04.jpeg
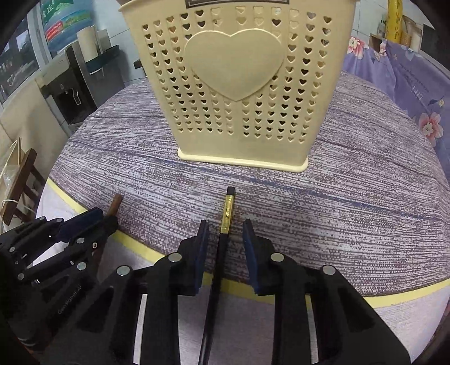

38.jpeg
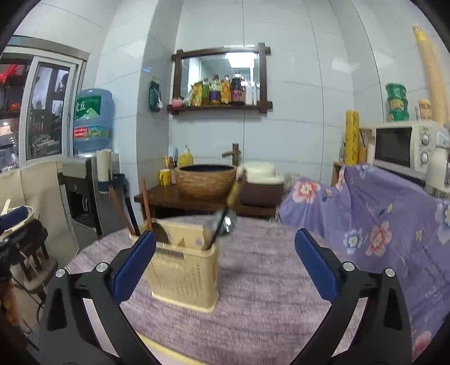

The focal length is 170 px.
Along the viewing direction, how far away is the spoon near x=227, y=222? 25.6 cm
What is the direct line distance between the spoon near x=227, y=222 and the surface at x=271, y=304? 19.9 cm
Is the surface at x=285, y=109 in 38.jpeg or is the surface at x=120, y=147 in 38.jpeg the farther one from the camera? The surface at x=285, y=109 in 38.jpeg
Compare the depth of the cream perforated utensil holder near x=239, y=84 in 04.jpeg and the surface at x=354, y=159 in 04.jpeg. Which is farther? The surface at x=354, y=159 in 04.jpeg
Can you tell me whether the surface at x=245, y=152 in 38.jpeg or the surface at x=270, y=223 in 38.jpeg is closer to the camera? The surface at x=270, y=223 in 38.jpeg
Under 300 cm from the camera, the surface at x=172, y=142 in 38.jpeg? Yes
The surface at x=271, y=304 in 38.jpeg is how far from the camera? 26.5 cm
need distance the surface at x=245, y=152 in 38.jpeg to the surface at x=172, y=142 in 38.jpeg 57.8 cm
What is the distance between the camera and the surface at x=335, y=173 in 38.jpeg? 109.9 cm
